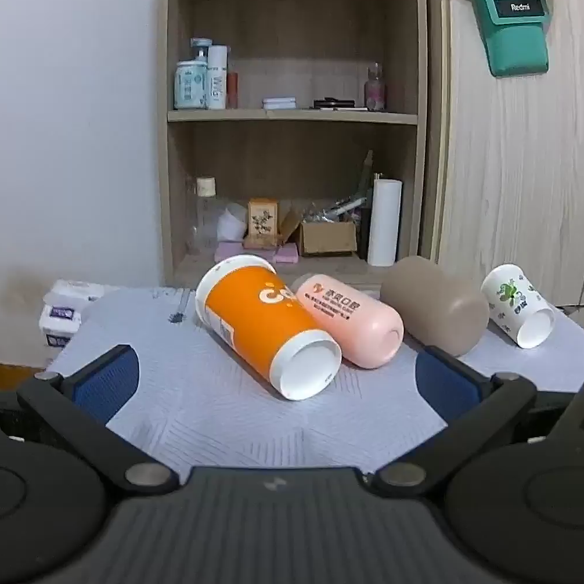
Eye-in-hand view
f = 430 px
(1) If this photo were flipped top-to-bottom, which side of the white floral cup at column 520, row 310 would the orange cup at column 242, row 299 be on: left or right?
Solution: left
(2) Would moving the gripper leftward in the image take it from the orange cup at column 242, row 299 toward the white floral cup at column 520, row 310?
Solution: no
